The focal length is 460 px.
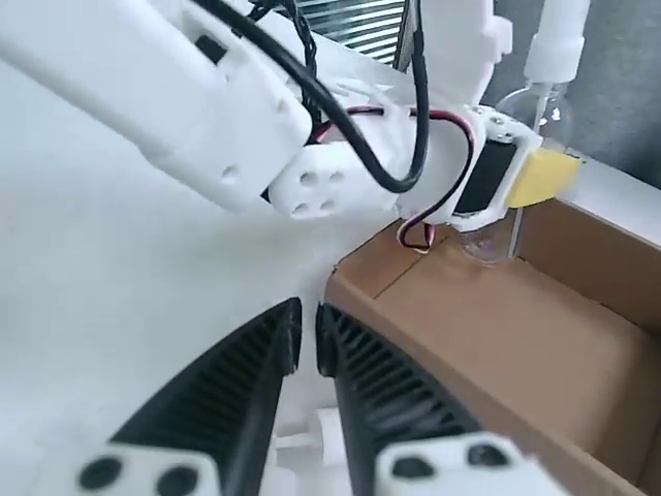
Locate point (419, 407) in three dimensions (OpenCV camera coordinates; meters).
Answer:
(0.015, 0.031, 0.090)

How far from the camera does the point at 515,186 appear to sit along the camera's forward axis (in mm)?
193

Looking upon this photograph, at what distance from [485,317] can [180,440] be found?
9.15 inches

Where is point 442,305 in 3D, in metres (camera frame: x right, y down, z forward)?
(0.062, 0.035, 0.285)

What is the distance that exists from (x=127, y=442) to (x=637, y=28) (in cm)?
45.8

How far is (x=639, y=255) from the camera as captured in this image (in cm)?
26.5

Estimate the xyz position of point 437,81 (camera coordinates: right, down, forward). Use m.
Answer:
(0.037, -0.064, 0.179)

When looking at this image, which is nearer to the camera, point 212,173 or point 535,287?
point 212,173

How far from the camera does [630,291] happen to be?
10.99 inches

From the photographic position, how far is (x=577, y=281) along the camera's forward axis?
0.302 m

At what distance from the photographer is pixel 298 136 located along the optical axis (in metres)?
0.128

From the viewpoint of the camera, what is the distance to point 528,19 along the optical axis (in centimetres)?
43.3

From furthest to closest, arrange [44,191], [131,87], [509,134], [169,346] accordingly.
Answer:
[44,191] → [169,346] → [509,134] → [131,87]

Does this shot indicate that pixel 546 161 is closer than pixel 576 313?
Yes

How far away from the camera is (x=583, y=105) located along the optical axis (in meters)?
0.436

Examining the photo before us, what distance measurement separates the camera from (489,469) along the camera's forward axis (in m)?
0.073

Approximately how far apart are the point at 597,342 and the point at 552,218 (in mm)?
79

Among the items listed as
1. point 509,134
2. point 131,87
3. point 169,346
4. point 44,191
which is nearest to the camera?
point 131,87

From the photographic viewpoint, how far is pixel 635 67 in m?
0.390

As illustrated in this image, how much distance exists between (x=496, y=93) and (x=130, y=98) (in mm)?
458

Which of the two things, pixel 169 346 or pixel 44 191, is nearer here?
pixel 169 346

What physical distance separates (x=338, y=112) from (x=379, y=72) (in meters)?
0.446

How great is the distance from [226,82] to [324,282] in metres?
0.190
